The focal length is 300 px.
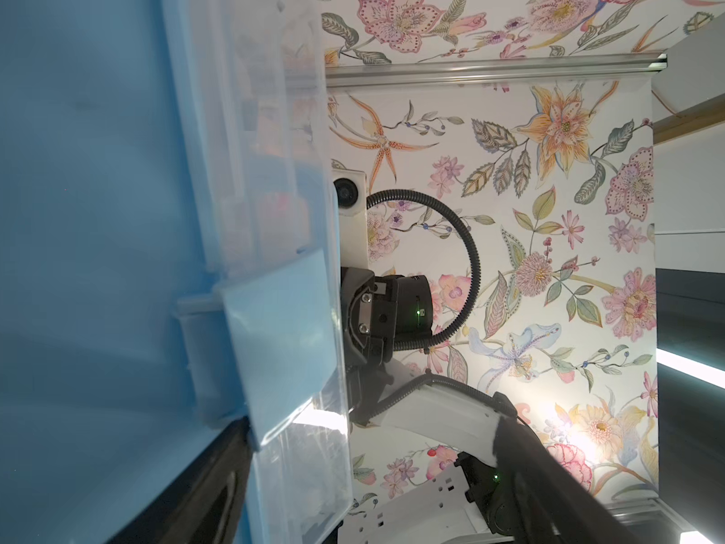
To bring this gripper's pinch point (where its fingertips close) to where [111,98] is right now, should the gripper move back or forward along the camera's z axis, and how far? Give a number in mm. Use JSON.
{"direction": "back", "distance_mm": 31}

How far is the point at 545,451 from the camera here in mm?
76

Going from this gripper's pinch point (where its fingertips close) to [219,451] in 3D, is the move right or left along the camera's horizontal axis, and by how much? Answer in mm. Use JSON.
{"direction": "left", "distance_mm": 40}

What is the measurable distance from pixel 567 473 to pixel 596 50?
916 millimetres

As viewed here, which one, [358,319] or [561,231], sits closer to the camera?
[358,319]

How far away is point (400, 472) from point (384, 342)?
0.67 m

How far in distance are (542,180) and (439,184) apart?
255 millimetres

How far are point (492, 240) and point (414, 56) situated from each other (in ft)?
1.40

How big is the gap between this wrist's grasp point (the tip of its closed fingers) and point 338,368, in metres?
0.05

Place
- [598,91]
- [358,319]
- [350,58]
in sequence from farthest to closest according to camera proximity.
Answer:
[598,91]
[350,58]
[358,319]

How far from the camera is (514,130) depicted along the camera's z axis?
710 millimetres

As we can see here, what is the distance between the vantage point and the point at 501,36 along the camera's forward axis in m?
0.59

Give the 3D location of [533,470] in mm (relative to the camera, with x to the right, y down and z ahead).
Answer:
(42, 45, 73)

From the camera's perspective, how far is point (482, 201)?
28.42 inches

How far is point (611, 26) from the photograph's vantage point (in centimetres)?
57.9

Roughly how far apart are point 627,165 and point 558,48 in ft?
1.05

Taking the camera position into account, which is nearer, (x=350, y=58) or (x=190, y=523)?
(x=190, y=523)

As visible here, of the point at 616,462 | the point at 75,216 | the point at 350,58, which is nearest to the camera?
the point at 75,216

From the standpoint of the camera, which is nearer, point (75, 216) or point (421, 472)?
point (75, 216)

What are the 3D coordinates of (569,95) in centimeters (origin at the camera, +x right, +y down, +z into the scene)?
(50.4, -40.0, 70.6)

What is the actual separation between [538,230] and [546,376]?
34.5 centimetres

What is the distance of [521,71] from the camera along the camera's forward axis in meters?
0.68

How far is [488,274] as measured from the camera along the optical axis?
734 mm

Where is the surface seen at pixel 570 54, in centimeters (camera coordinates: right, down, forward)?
(47.8, -46.6, 66.4)

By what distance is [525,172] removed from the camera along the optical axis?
717mm

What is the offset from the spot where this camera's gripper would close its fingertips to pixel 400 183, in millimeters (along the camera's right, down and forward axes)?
(88, -246, 621)

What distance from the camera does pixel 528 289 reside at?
2.420 feet
